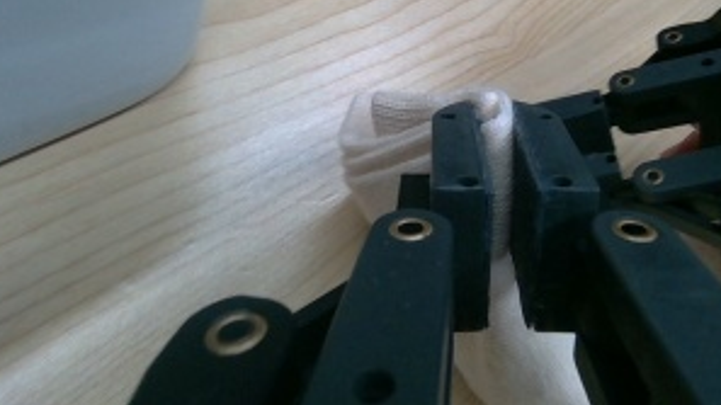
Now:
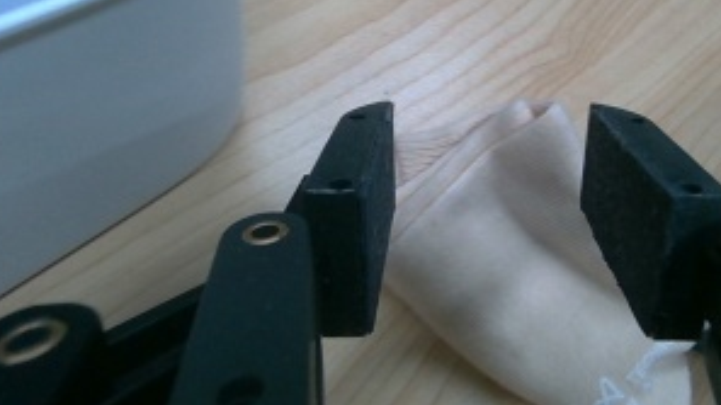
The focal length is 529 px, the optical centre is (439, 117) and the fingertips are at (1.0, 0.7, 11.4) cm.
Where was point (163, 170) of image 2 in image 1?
[111, 93]
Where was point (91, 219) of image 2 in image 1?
[30, 129]
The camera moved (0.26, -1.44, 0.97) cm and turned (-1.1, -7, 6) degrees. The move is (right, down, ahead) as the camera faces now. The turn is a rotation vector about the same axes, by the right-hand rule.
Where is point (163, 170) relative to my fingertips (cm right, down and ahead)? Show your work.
In image 1: (111, 93)
Lens distortion: small
Without the rotation = (111, 93) rotated by (1.1, 7, -6) degrees = (193, 114)
Parallax in y = 114 - 170 = -56 px
Pixels from centre = 114 - 117 = -3 px
Depth = (focal length × move down - pixels from centre × move ahead) / parallax = (529 × (-1.44) - (-3) × 0.97) / (-56) = (-761.76 - (-2.91)) / (-56) = -758.85 / (-56) = 13.6 cm
Right of the camera = (x - centre x) × depth / focal length = (163 - 439) × 13.6 / 529 = -7.1 cm
Down from the camera = (y - centre y) × depth / focal length = (170 - 117) × 13.6 / 529 = 1.4 cm
Offset = (right, down, depth) - fingertips = (-7.1, 1.4, 13.6) - (1.0, 0.7, 11.4) = (-8.1, 0.7, 2.2) cm
If I closed now, would that point be between the fingertips? no
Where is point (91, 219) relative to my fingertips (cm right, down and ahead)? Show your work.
In image 1: (30, 129)
Lens distortion: small
Without the rotation = (30, 129) rotated by (1.1, 7, -6) degrees = (128, 154)
Parallax in y = 154 - 219 = -65 px
Pixels from centre = 154 - 117 = 37 px
Depth = (focal length × move down - pixels from centre × move ahead) / parallax = (529 × (-1.44) - 37 × 0.97) / (-65) = (-761.76 - 35.89) / (-65) = -797.65 / (-65) = 12.3 cm
Right of the camera = (x - centre x) × depth / focal length = (91 - 439) × 12.3 / 529 = -8.1 cm
Down from the camera = (y - centre y) × depth / focal length = (219 - 117) × 12.3 / 529 = 2.4 cm
Offset = (right, down, depth) - fingertips = (-8.1, 2.4, 12.3) - (1.0, 0.7, 11.4) = (-9.1, 1.7, 0.9) cm
If I closed now, would that point be between the fingertips? no
